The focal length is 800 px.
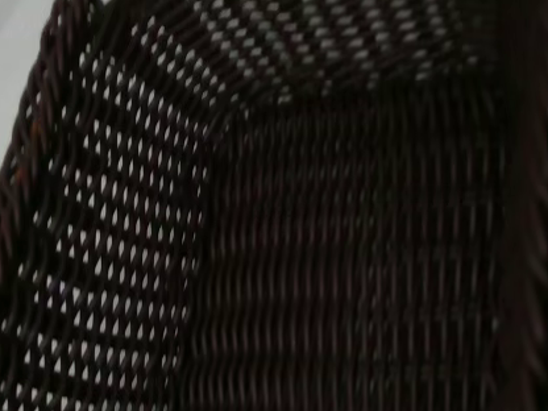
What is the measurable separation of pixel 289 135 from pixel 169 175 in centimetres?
5.2

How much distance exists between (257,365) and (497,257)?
0.096 m

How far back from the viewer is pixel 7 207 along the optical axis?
0.266 meters

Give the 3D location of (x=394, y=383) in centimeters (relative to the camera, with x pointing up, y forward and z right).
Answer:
(-6.0, 26.6, 4.1)

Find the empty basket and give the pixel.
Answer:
(333, 308)

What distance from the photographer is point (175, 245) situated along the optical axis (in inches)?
12.79

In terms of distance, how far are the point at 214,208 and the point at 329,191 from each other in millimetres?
54

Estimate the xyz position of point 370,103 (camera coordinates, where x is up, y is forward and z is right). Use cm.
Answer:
(4.0, 31.6, 3.8)

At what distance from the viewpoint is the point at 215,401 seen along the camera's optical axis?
30.0cm

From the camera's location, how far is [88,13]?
28.9cm

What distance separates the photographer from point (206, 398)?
0.302 m

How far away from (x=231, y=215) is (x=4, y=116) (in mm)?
177

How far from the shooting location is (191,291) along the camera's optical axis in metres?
0.323

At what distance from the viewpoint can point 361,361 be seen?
0.275 metres

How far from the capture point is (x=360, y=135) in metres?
0.313
